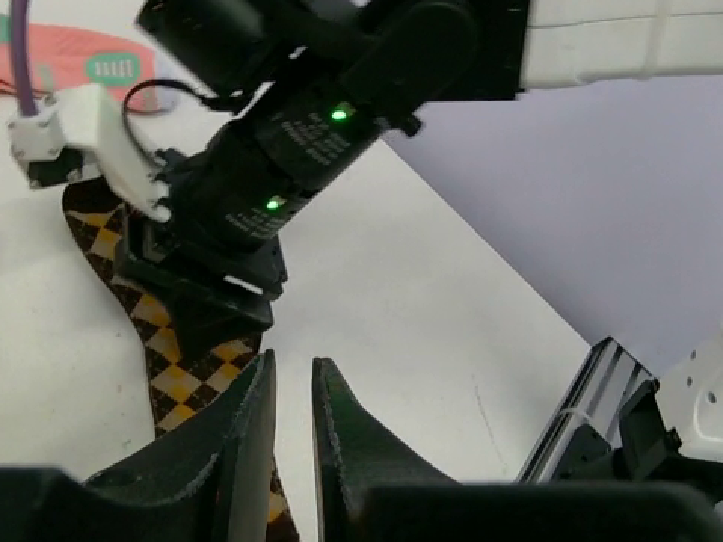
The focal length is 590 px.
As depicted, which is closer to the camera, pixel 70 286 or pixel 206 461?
pixel 206 461

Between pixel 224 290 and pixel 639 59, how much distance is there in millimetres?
223

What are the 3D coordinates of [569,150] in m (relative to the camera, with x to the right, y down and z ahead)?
(0.238, -0.138, 0.703)

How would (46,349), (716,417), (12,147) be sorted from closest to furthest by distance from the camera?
1. (12,147)
2. (46,349)
3. (716,417)

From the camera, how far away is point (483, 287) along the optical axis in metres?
0.682

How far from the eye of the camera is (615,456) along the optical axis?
19.22 inches

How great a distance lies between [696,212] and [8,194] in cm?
66.3

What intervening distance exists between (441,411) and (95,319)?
295 mm

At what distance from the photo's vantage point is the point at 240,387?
11.7 centimetres

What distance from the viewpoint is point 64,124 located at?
0.260m

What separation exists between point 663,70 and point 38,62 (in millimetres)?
487

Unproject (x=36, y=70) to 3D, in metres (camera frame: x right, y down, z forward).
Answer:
(-0.282, -0.175, 0.497)

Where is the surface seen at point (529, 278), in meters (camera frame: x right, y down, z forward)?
(0.215, 0.011, 0.781)

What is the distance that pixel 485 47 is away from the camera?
24.3cm

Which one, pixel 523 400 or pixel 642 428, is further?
pixel 523 400

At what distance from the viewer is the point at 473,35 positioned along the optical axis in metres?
0.232

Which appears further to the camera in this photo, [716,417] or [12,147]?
[716,417]

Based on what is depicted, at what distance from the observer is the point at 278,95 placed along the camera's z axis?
277 mm

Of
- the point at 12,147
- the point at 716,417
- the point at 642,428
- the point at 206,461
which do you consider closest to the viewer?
the point at 206,461

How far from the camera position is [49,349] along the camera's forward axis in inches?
14.15

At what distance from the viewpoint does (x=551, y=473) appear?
0.531 meters

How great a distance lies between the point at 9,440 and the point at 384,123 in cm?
26.7
